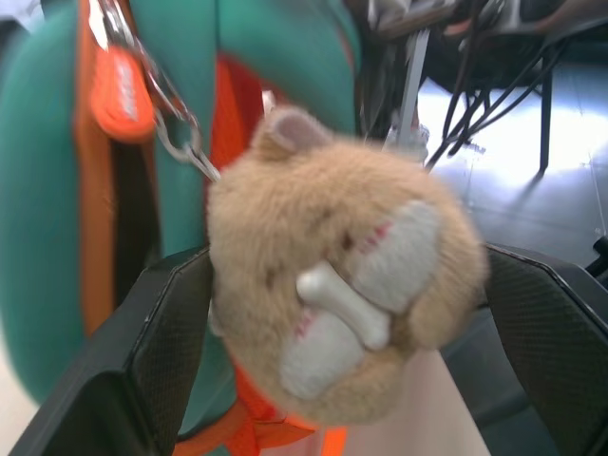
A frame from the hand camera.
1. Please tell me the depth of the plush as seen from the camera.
about 84 mm
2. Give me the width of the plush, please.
about 63 mm
